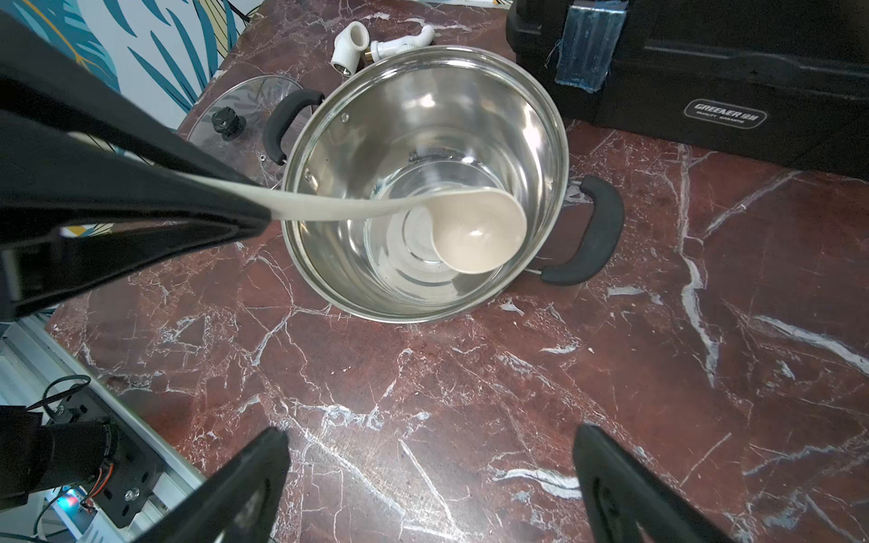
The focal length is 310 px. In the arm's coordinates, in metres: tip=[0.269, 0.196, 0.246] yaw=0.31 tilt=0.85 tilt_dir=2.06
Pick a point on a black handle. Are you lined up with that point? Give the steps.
Black handle: at (589, 259)
Going straight down, the gripper lands at: (475, 409)
Offset right in the picture ≈ 0.090 m
Offset up in the picture ≈ 0.094 m
Picture right, in the arm's axes = (cos(yaw), sin(yaw)) = (cos(0.31), sin(0.31)) = (0.952, 0.305)
Picture up, in the arm's axes = (-sin(yaw), cos(yaw)) = (-0.305, 0.952)
Move = offset right × picture right + offset up × picture up = 0.090 × (0.952, 0.305) + 0.094 × (-0.305, 0.952) = (0.057, 0.117) m
Goal = tip + move = (0.269, 0.196) + (0.057, 0.117) = (0.326, 0.313) m
Length of the move = √(0.057² + 0.117²) = 0.130 m
Lined up (within 0.02 m)? 0.130 ≥ 0.02, so no
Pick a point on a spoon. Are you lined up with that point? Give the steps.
Spoon: at (478, 217)
Going straight down, the gripper lands at: (475, 409)
Offset right in the picture ≈ 0.016 m
Offset up in the picture ≈ 0.150 m
Picture right, in the arm's axes = (cos(yaw), sin(yaw)) = (cos(0.31), sin(0.31)) = (0.952, 0.305)
Picture up, in the arm's axes = (-sin(yaw), cos(yaw)) = (-0.305, 0.952)
Move = offset right × picture right + offset up × picture up = 0.016 × (0.952, 0.305) + 0.150 × (-0.305, 0.952) = (-0.031, 0.148) m
Goal = tip + move = (0.269, 0.196) + (-0.031, 0.148) = (0.238, 0.344) m
Length of the move = √((-0.031)² + 0.148²) = 0.151 m
Lined up (within 0.02 m)? 0.151 ≥ 0.02, so no
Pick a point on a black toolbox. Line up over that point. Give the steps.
Black toolbox: at (743, 78)
Going straight down, the gripper lands at: (475, 409)
Offset right in the picture ≈ 0.234 m
Offset up in the picture ≈ 0.237 m
Picture right, in the arm's axes = (cos(yaw), sin(yaw)) = (cos(0.31), sin(0.31)) = (0.952, 0.305)
Picture up, in the arm's axes = (-sin(yaw), cos(yaw)) = (-0.305, 0.952)
Move = offset right × picture right + offset up × picture up = 0.234 × (0.952, 0.305) + 0.237 × (-0.305, 0.952) = (0.150, 0.297) m
Goal = tip + move = (0.269, 0.196) + (0.150, 0.297) = (0.419, 0.493) m
Length of the move = √(0.150² + 0.297²) = 0.333 m
Lined up before moving (within 0.02 m)? 0.333 ≥ 0.02, so no
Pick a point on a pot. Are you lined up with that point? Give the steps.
Pot: at (441, 119)
Going straight down, the gripper lands at: (475, 409)
Offset right in the picture ≈ -0.019 m
Offset up in the picture ≈ 0.283 m
Picture right, in the arm's axes = (cos(yaw), sin(yaw)) = (cos(0.31), sin(0.31)) = (0.952, 0.305)
Picture up, in the arm's axes = (-sin(yaw), cos(yaw)) = (-0.305, 0.952)
Move = offset right × picture right + offset up × picture up = -0.019 × (0.952, 0.305) + 0.283 × (-0.305, 0.952) = (-0.104, 0.264) m
Goal = tip + move = (0.269, 0.196) + (-0.104, 0.264) = (0.165, 0.460) m
Length of the move = √((-0.104)² + 0.264²) = 0.284 m
Lined up (within 0.02 m)? 0.284 ≥ 0.02, so no
